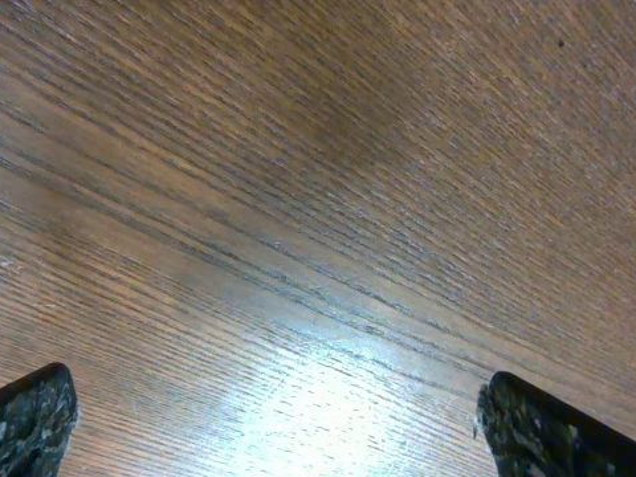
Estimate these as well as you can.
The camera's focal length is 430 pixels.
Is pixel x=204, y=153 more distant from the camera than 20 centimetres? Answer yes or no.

No

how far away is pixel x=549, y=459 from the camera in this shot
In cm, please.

Pixel x=549, y=459 sits about 7.9 centimetres away.

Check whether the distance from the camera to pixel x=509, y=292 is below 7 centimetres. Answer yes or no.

No

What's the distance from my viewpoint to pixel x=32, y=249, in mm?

Estimated at 105 millimetres.

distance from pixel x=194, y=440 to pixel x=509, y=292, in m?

I get 0.118 metres.

